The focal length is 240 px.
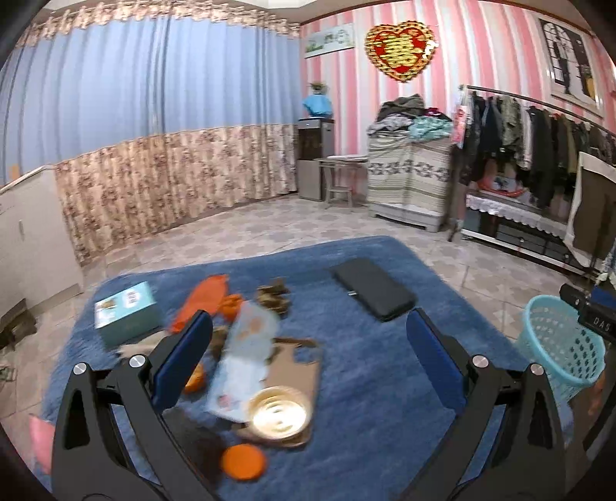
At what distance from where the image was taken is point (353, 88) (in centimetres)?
233.4

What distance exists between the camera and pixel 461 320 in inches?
11.78

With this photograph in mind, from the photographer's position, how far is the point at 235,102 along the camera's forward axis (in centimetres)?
217.2

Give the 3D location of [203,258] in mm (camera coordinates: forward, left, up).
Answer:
(1570, 743, -95)

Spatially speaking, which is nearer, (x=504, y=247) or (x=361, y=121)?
(x=504, y=247)

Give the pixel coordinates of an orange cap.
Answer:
(243,461)

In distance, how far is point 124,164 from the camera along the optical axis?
1.556 meters

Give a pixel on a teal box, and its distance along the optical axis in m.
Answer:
(125, 312), 0.264 m

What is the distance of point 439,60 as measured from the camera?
5.102 feet

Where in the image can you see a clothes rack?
(531,135)

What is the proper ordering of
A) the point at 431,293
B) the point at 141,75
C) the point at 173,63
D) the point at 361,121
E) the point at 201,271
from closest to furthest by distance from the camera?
the point at 431,293 < the point at 201,271 < the point at 141,75 < the point at 173,63 < the point at 361,121

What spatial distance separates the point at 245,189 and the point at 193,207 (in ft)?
2.211

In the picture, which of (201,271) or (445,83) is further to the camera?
(445,83)

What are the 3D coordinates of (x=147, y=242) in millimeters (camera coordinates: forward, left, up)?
(1860, 1500, 25)

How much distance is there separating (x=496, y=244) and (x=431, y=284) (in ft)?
6.333

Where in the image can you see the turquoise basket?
[554, 347]

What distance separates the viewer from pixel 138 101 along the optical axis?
143.2 cm

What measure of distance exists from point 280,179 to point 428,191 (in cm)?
183.3

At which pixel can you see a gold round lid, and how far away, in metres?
(278, 413), 0.192 metres

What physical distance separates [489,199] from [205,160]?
2722 mm

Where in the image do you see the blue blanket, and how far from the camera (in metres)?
(385, 393), 0.215 metres

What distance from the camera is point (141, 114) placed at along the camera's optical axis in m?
1.506

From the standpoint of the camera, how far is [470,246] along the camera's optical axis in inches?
64.19
